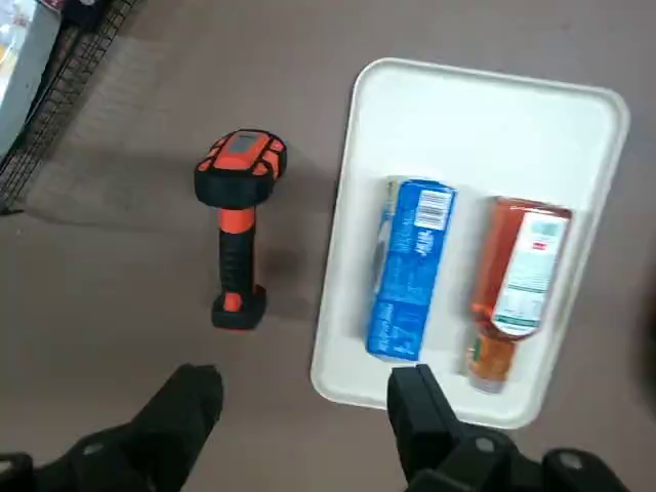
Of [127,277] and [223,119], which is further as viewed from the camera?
[127,277]

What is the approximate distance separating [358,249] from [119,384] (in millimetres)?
348

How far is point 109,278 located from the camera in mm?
464

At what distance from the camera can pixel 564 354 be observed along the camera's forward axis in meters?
0.446

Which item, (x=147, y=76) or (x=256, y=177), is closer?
(x=256, y=177)

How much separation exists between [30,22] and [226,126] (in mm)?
193

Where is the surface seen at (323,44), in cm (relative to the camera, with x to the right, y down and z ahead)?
(-0.8, -20.3, 38.8)

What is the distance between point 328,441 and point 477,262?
285 mm

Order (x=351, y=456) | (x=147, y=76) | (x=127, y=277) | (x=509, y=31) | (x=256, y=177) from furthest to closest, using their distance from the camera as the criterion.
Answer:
(x=351, y=456) > (x=127, y=277) > (x=147, y=76) > (x=509, y=31) > (x=256, y=177)

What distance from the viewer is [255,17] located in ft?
1.270

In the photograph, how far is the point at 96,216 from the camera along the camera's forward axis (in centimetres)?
44.7

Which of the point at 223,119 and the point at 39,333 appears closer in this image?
the point at 223,119

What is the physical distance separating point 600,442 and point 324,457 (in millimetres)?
333

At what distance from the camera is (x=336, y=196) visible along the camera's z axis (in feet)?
1.386

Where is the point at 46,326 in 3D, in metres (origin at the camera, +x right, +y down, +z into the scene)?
(-0.350, 0.094, 0.484)

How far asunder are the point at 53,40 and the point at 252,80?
20.4 cm

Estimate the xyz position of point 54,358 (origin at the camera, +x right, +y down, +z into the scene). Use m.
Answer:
(-0.347, 0.136, 0.493)

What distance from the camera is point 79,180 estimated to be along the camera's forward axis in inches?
17.28

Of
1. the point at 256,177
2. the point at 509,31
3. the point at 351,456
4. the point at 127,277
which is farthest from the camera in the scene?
the point at 351,456

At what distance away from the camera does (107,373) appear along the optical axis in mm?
493

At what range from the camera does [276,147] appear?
0.388 meters

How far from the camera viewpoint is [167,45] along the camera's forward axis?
39.9 cm

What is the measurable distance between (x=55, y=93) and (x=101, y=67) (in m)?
0.059
